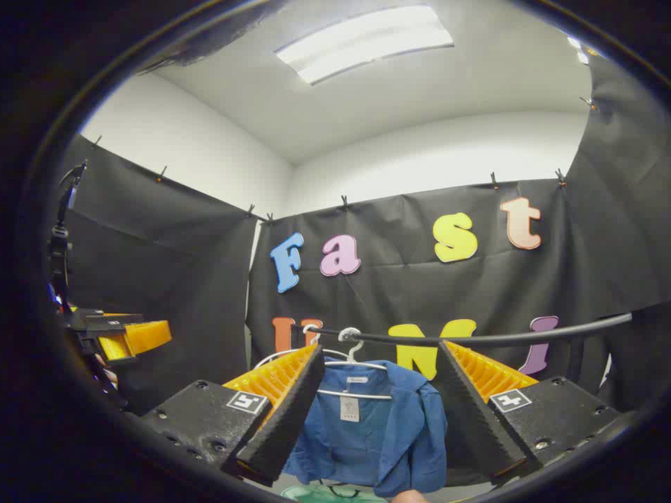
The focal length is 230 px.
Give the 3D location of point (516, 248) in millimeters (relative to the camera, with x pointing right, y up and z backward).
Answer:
(744, 20, -709)

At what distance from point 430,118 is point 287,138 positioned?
1.68 m

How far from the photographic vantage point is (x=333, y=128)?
224.5cm

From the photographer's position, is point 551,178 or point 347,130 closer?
point 551,178

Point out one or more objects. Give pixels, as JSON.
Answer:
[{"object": "jacket", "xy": [377, 437]}]

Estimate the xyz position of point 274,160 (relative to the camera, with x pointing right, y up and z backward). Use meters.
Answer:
(-0.821, 1.291, -2.567)

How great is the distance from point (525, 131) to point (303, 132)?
7.950 ft

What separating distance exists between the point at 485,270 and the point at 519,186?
57.3cm

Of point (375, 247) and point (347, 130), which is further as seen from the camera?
point (347, 130)

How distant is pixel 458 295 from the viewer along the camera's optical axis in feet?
2.50

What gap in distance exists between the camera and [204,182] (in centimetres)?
201.2

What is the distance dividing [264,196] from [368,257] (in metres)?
1.85

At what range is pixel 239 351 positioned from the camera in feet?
3.17

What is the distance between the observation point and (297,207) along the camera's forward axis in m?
2.37

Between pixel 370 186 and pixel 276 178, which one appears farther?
pixel 276 178

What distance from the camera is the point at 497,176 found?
922mm

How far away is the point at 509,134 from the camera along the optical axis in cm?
136.8

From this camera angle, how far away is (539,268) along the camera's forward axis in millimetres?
626
